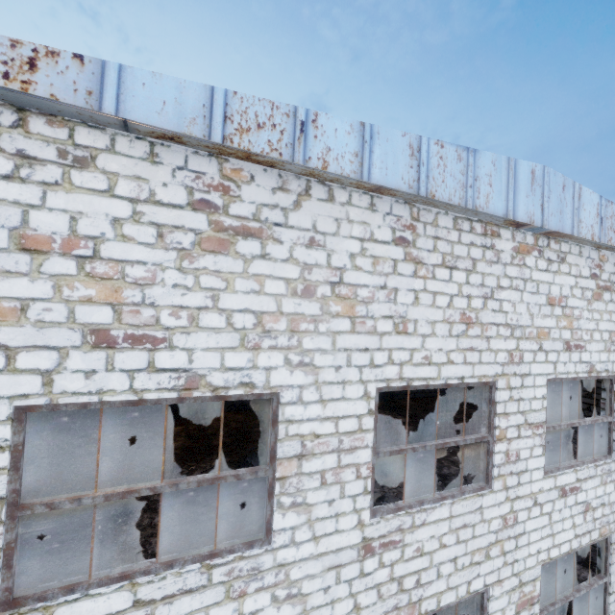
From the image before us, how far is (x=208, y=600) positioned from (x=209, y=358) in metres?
3.07

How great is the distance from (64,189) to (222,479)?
3.92m

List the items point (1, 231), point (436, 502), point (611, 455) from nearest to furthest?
point (1, 231)
point (436, 502)
point (611, 455)

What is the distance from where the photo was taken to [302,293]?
444 centimetres

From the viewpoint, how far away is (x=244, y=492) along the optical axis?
733cm

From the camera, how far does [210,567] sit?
394cm

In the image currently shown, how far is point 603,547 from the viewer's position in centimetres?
781

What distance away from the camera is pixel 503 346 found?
6145mm

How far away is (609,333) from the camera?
772 centimetres

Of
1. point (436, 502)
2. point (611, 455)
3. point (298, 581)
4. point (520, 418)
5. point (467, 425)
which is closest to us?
point (298, 581)

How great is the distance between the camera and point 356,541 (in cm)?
479

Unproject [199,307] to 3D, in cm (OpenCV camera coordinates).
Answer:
(-137, 1, 389)

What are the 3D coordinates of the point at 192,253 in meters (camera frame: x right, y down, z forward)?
(-1.44, -0.68, 3.86)

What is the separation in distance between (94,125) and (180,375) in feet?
9.90

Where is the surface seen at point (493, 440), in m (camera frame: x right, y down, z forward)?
(3.68, 2.63, 6.08)

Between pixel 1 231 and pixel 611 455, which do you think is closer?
pixel 1 231

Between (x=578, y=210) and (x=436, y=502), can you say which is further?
(x=578, y=210)

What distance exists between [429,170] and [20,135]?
5.30m

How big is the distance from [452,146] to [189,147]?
13.8 ft

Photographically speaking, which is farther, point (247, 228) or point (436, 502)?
point (436, 502)

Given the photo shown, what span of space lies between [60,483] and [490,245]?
1094cm

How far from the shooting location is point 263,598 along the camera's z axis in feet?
13.8

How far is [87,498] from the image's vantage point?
3.45 meters
